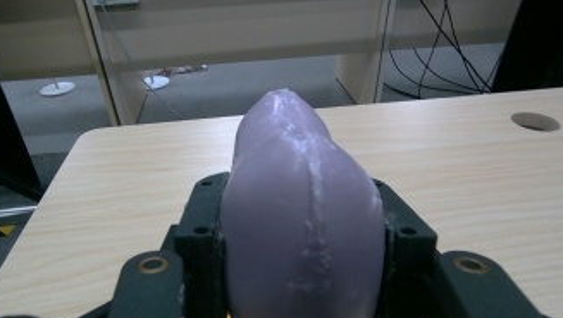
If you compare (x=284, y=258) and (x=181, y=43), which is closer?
(x=284, y=258)

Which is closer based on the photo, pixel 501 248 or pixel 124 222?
pixel 501 248

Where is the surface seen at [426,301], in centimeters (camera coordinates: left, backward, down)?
(-2.9, -7.5, 2.9)

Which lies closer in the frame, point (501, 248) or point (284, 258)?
point (284, 258)

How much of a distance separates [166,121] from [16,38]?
2.697 ft

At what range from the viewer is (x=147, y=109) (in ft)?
7.64

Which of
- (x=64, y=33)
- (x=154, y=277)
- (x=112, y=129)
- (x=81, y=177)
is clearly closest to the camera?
(x=154, y=277)

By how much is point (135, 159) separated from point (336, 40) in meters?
1.64

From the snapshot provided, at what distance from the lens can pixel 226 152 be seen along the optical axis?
0.42m

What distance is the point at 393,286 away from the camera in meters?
0.08

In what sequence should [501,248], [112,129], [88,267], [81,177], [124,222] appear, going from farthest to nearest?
[112,129] → [81,177] → [124,222] → [501,248] → [88,267]

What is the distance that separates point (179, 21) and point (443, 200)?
1639 millimetres

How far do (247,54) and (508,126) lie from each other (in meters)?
1.52

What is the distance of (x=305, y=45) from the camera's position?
1.87m

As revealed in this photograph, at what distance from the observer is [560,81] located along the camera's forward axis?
140.0cm

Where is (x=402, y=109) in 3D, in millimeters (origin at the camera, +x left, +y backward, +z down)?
(-160, -514, -66)

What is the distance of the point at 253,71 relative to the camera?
113.05 inches

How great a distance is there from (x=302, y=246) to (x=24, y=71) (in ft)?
6.85

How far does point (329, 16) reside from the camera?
1.82 meters

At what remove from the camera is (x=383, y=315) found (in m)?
0.08

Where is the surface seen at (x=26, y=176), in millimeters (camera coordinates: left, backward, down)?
(1019, -1423, 68)

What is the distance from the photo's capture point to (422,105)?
0.52 m

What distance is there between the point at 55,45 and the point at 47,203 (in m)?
1.66
